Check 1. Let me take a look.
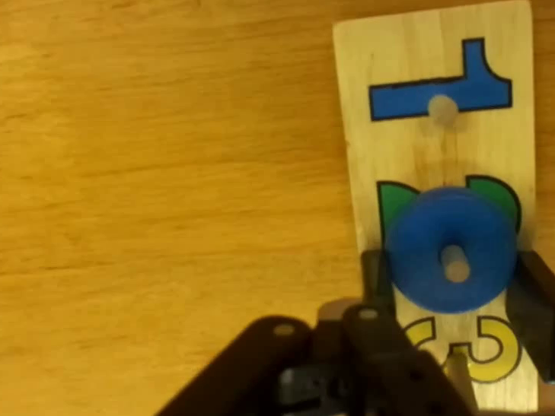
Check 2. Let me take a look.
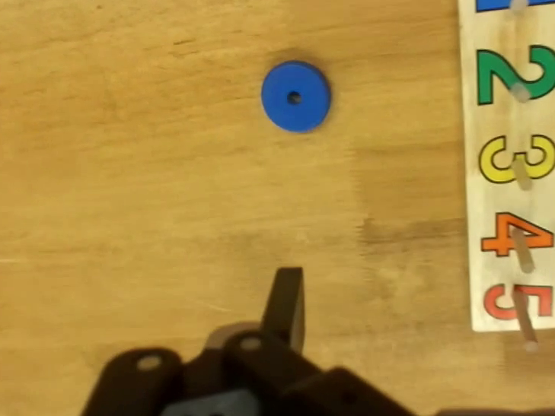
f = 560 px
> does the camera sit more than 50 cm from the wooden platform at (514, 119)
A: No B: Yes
A
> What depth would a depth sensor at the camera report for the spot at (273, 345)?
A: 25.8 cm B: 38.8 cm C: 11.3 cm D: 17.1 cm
C
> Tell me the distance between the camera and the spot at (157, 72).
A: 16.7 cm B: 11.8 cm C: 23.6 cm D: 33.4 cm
D
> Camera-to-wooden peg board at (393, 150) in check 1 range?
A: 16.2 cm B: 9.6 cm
A
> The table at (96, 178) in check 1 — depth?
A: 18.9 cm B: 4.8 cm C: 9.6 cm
A
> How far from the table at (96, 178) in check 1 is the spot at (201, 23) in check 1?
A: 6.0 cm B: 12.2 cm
A
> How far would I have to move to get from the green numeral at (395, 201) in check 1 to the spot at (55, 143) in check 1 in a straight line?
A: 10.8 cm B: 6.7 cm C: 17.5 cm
A
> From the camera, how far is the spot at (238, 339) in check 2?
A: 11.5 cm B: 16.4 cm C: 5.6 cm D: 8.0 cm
A
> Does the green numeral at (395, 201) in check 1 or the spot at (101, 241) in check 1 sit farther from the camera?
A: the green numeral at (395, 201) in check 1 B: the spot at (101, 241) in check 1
B
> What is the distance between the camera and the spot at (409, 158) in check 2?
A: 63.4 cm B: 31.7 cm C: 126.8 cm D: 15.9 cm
B
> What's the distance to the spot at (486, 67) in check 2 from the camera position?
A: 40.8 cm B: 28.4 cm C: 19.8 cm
B
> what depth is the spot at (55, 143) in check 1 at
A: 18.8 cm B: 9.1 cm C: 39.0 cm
A
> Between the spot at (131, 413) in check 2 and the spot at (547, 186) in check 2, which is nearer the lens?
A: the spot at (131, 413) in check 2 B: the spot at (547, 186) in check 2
A
